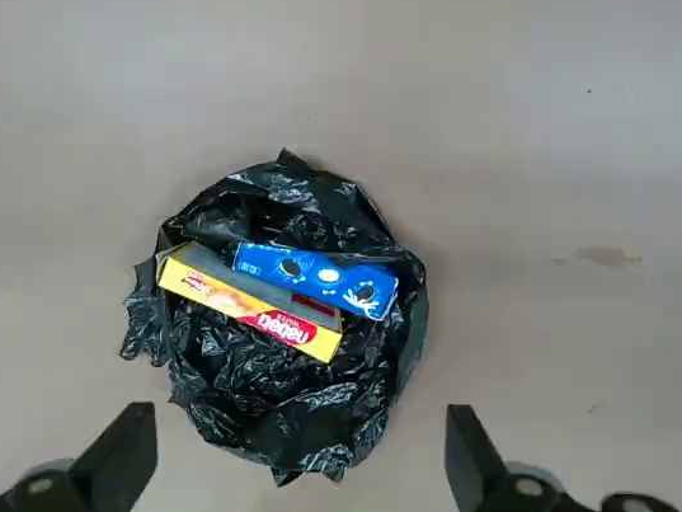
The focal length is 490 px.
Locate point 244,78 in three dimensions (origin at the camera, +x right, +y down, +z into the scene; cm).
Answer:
(-10.6, -19.5, 53.5)

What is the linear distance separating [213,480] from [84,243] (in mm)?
368

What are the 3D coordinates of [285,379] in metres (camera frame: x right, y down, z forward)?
(-0.072, 0.157, 0.630)

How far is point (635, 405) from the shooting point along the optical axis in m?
0.646

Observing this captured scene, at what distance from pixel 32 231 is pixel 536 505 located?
645 millimetres

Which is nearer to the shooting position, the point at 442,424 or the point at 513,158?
the point at 513,158

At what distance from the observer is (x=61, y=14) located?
1.697ft

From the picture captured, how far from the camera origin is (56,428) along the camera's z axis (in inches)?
26.02

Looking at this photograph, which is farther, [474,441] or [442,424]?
[442,424]

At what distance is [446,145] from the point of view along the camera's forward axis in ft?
1.821

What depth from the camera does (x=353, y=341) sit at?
611mm

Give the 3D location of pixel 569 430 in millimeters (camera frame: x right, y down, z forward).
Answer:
(302, 230, 656)

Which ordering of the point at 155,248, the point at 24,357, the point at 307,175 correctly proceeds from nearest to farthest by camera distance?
the point at 307,175, the point at 155,248, the point at 24,357

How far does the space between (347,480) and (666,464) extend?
1.412ft

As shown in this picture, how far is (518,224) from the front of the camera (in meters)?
0.580

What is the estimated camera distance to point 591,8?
515 mm

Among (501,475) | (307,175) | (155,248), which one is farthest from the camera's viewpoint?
(155,248)

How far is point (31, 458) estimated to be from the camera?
26.51 inches

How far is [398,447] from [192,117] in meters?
0.495

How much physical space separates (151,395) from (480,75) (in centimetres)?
56.5

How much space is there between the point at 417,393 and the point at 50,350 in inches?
18.89

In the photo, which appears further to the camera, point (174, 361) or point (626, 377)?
point (626, 377)

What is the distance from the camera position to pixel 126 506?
11.9 cm
